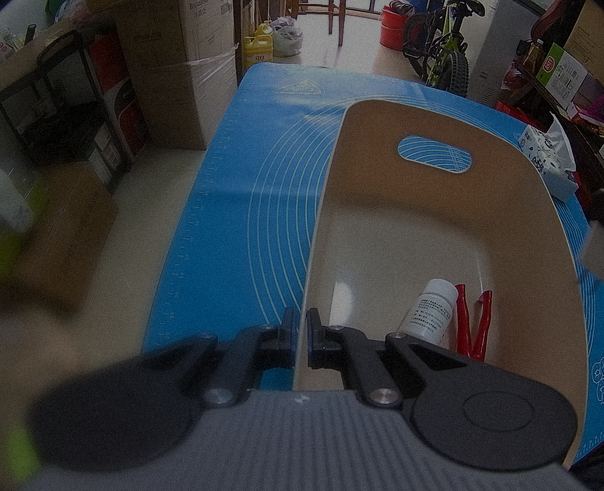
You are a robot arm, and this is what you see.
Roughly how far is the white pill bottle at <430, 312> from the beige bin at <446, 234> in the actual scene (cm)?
Straight line: 11.8 centimetres.
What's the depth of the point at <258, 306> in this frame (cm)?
Its depth is about 24.5 centimetres.
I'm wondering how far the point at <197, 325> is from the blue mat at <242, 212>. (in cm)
I'd say 12.7 centimetres.
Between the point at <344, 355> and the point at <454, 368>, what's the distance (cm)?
It comes to 3.6 centimetres.
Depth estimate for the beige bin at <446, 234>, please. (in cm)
About 29.1 centimetres.
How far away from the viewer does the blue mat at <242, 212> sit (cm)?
Its depth is about 29.5 centimetres.
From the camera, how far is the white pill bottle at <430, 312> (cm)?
I'd say 21.2 centimetres.
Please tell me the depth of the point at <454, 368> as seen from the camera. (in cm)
Looks like 6.6 centimetres.
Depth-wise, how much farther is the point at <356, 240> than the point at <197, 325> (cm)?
It's 4.7 centimetres farther away.
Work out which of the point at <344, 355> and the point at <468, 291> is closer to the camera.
Closer: the point at <344, 355>
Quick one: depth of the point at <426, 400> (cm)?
Roughly 5.4 centimetres.
